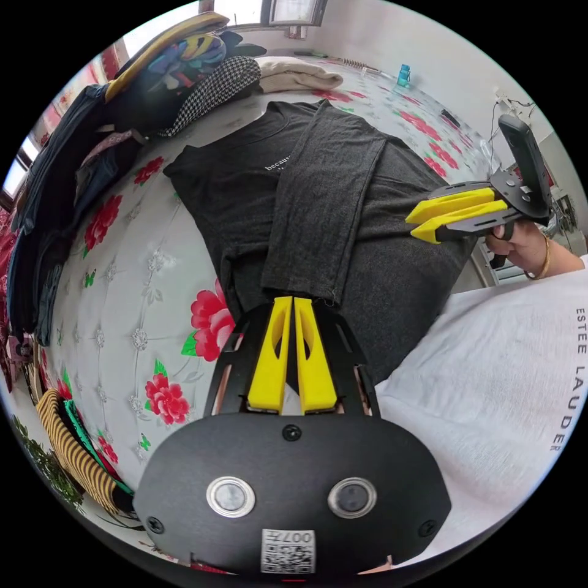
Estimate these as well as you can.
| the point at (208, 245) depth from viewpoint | 0.297 metres |
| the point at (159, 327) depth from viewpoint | 0.279 metres |
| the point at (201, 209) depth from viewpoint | 0.298 metres |
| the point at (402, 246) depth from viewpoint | 0.316 metres |
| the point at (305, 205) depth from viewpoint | 0.313 metres |
